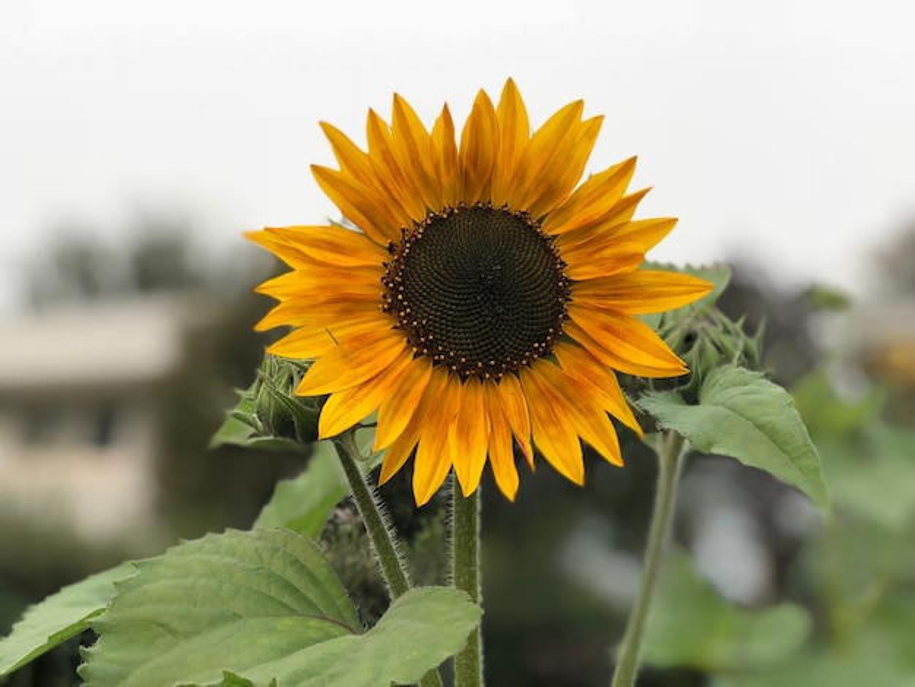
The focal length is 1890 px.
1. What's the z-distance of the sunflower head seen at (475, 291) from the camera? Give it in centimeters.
Measured from the camera, the sunflower head seen at (475, 291) is 64.0 centimeters away.
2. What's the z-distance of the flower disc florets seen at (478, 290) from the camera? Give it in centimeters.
Measured from the camera, the flower disc florets seen at (478, 290) is 64.0 centimeters away.
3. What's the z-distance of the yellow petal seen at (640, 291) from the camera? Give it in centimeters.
Measured from the camera, the yellow petal seen at (640, 291) is 63.2 centimeters away.
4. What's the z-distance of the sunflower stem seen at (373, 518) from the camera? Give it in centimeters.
Measured from the camera, the sunflower stem seen at (373, 518) is 63.9 centimeters away.
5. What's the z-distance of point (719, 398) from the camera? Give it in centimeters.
Measured from the camera, point (719, 398) is 61.4 centimeters away.
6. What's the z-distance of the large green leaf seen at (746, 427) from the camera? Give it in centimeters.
Measured from the camera, the large green leaf seen at (746, 427) is 59.4 centimeters away.
